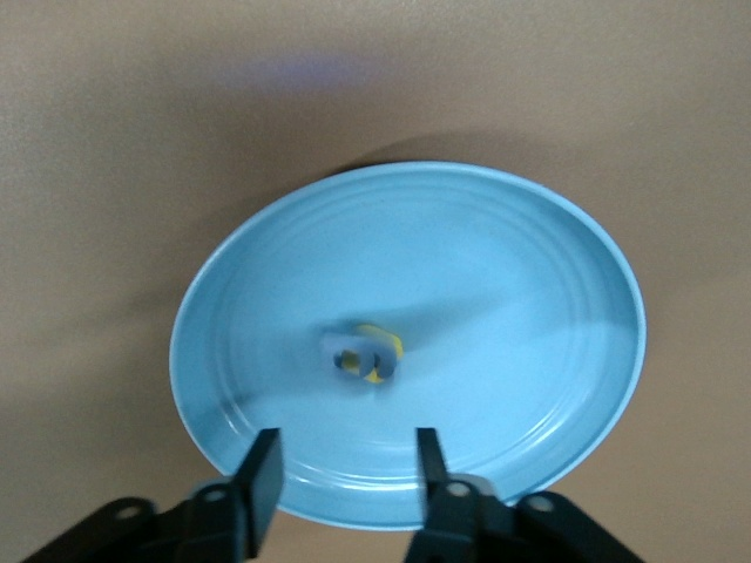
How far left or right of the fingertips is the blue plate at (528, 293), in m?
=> Approximately 0.076 meters right.
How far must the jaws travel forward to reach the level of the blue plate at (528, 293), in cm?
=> The blue plate at (528, 293) is 3.6 centimeters ahead.
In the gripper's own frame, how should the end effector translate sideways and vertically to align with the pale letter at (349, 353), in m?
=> Shift 0.002 meters left and 0.024 meters up.
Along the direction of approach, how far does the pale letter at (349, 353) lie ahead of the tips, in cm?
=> About 4.0 centimeters along the axis.
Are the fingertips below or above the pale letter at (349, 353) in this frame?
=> The fingertips appear below the pale letter at (349, 353) in the frame.
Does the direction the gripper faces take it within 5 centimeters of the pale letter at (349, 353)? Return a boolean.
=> true
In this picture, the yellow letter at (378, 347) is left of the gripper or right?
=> From what I can see, right.
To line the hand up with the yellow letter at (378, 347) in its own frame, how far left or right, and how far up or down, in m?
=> It's 0.011 meters right and 0.028 meters up.
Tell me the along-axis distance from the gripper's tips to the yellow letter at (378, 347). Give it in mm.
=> Estimated 37 millimeters.
